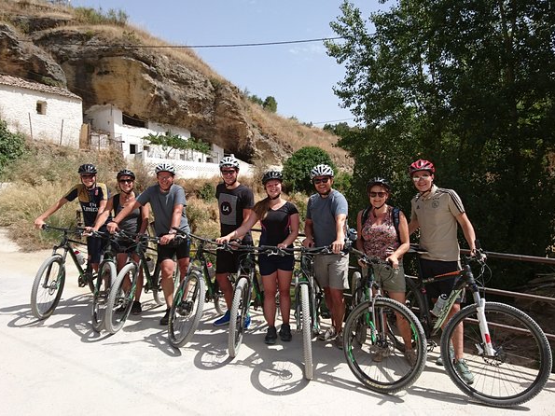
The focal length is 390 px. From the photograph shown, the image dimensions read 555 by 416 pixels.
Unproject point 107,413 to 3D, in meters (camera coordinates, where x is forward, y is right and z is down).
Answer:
(2.83, -1.23, 1.49)

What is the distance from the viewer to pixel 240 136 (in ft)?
123

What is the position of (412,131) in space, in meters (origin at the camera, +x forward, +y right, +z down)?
(13.57, 4.67, -2.65)

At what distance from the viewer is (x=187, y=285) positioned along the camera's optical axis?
4.05m

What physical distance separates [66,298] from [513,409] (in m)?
5.38

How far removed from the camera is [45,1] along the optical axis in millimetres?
36708

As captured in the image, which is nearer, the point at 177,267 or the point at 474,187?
the point at 177,267

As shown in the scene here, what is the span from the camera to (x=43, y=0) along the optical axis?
3680 centimetres

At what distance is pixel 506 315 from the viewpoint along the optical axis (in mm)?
3200

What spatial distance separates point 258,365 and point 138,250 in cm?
204

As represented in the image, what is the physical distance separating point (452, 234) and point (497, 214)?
7.79 m

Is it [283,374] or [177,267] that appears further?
[177,267]

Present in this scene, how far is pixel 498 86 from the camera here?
1023cm

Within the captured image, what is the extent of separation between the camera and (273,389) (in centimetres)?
318

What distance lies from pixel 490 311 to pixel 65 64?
3544 centimetres

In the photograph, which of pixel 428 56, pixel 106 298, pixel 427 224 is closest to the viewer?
pixel 427 224

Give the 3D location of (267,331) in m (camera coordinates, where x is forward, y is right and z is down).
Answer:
(4.30, -0.11, 1.35)

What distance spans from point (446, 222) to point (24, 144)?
26.7 metres

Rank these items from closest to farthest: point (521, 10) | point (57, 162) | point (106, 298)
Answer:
point (106, 298)
point (521, 10)
point (57, 162)

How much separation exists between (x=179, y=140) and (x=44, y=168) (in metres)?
16.8

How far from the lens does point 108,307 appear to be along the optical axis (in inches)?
161

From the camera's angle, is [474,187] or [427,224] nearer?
[427,224]

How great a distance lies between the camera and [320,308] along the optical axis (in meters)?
4.33
